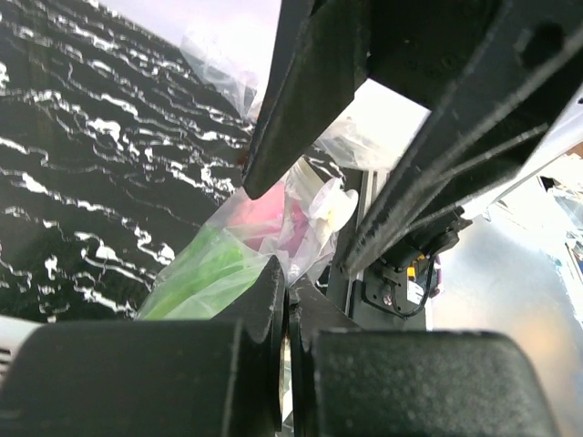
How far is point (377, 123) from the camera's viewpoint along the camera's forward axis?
563 millimetres

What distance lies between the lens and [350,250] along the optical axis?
0.376ft

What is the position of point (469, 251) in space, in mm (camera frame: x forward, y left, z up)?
(666, -333, -56)

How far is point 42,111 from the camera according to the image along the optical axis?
432 millimetres

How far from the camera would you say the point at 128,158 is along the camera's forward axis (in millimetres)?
447

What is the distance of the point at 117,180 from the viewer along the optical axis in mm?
423

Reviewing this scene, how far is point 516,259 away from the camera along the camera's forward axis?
72.9 cm

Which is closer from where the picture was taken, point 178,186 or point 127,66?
point 178,186

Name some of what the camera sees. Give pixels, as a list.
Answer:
- pale-green lettuce (193, 276)

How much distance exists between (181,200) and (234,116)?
21.1cm

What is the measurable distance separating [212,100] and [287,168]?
0.50 m

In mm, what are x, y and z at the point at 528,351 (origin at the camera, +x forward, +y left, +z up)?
(574, -386, -213)

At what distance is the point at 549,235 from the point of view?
2.788 ft

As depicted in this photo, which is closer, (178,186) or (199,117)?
(178,186)

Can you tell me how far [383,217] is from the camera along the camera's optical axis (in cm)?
10.6

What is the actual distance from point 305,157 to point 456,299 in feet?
1.12

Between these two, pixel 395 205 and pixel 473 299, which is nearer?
pixel 395 205

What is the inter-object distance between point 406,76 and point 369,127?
16.90 inches
